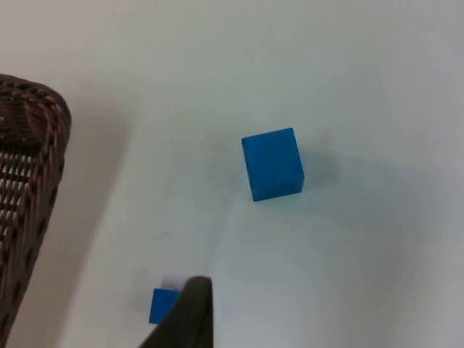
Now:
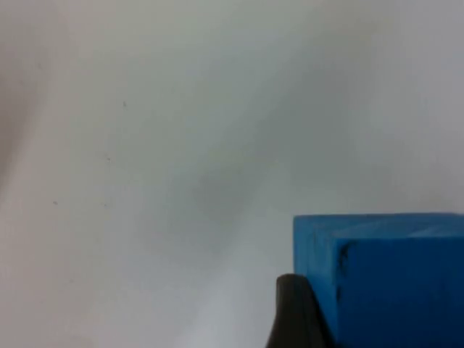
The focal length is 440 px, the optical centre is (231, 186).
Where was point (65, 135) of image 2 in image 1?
[152, 136]
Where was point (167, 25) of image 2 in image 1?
[194, 77]
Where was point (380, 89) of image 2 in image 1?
[306, 86]
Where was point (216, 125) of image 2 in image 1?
[225, 118]
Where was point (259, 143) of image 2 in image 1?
[248, 123]
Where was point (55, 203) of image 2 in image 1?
[150, 169]
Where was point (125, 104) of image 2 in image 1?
[178, 117]
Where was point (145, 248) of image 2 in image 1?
[197, 184]
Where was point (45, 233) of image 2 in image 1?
[147, 185]
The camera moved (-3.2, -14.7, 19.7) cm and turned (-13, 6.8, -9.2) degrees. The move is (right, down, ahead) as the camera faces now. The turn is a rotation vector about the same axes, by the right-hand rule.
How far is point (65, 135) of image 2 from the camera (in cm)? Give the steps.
Same point in image 1: (152, 136)
Lens distortion: small
Without the rotation = (152, 136) rotated by (13, -6.8, 9.2) degrees = (109, 10)
Shift in y = 10 - 135 = -125 px
Pixels from centre = 10 - 186 = -176 px
Depth = (focal length · move down - pixels from centre · move ahead) / shift = (440 · (-14.7) - (-176) · 19.7) / (-125) = (-6468 - (-3467.2)) / (-125) = -3000.8 / (-125) = 24.0 cm
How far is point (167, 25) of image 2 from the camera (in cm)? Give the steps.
Same point in image 1: (194, 77)
Lens distortion: small
Without the rotation = (194, 77) rotated by (13, -6.8, 9.2) degrees = (163, -49)
Shift in y = -49 - 25 = -74 px
Pixels from centre = -49 - 186 = -235 px
Depth = (focal length · move down - pixels from centre · move ahead) / shift = (440 · (-14.7) - (-235) · 19.7) / (-74) = (-6468 - (-4629.5)) / (-74) = -1838.5 / (-74) = 24.8 cm
